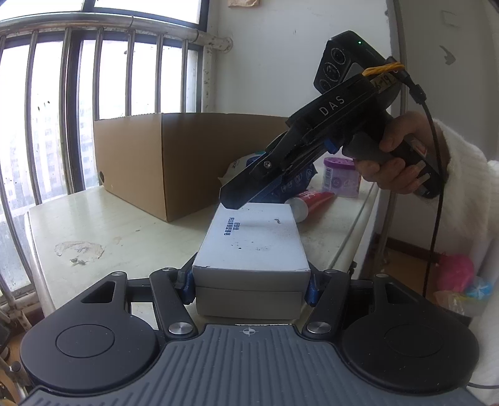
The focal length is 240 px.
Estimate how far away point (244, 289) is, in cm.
10.4
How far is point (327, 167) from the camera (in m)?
0.337
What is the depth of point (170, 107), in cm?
82.8
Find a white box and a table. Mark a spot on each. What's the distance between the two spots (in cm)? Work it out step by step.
White box: at (252, 242), depth ≈ 12.4 cm
Table: at (124, 225), depth ≈ 21.7 cm
Difference across the image ≈ 12.9 cm
Depth difference = 21.7 − 12.4 = 9.3 cm
Distance = √(difference across the image² + depth difference²) = √(12.9² + 9.3²) = 15.9 cm
